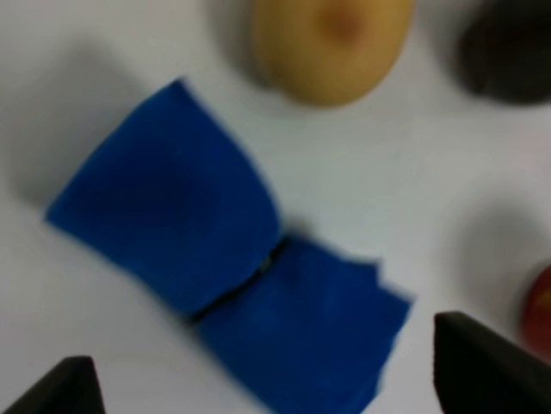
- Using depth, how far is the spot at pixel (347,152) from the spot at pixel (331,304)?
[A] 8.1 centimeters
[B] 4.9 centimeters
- A
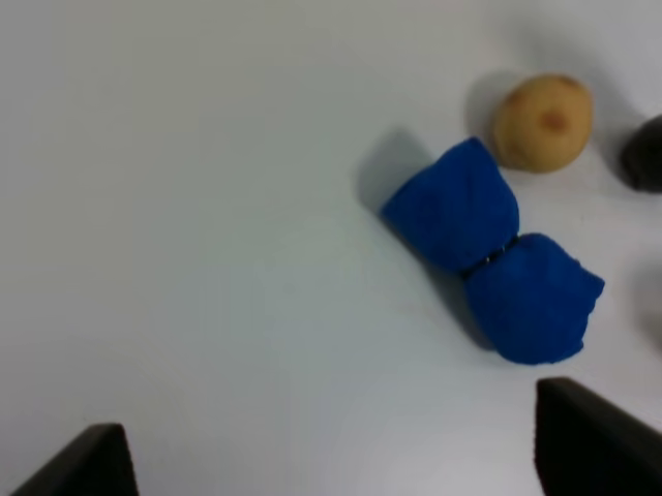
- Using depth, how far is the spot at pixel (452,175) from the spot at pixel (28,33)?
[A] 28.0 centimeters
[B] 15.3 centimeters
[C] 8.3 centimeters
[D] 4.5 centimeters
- A
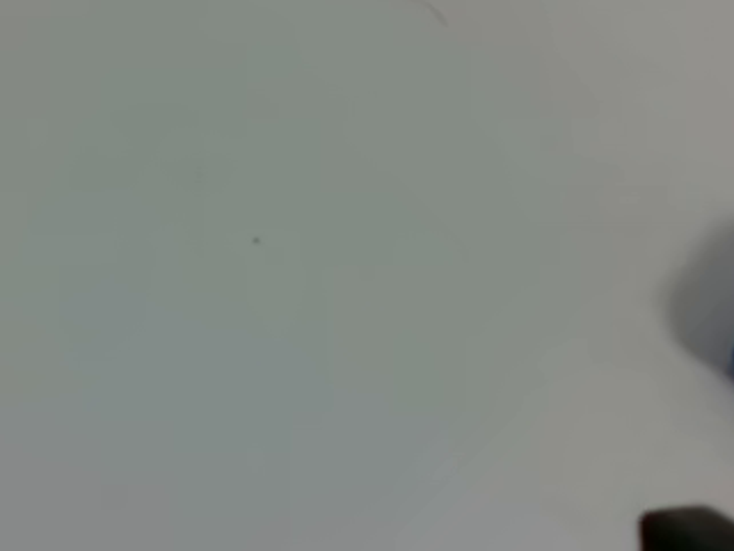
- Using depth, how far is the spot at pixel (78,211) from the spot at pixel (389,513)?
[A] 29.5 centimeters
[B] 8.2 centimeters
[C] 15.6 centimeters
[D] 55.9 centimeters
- C
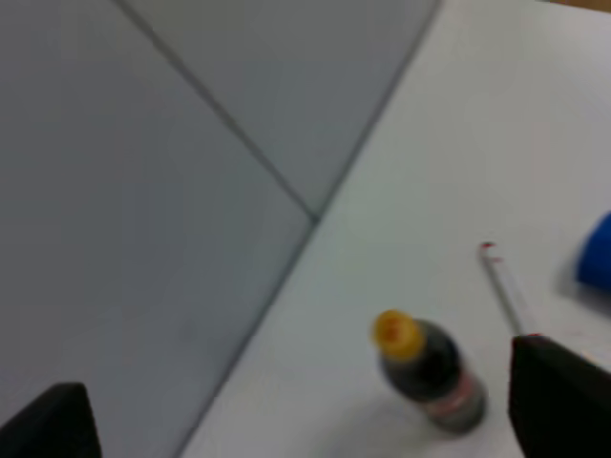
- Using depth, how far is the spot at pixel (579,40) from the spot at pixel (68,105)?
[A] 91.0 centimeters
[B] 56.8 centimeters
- B
